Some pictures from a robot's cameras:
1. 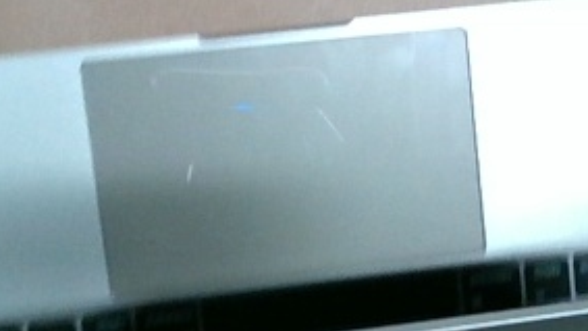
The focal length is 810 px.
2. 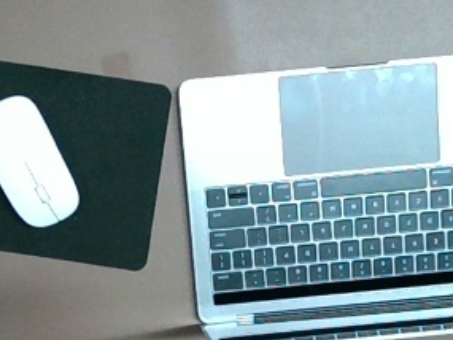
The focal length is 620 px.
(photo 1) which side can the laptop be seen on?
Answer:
Left.
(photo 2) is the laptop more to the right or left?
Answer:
Right.
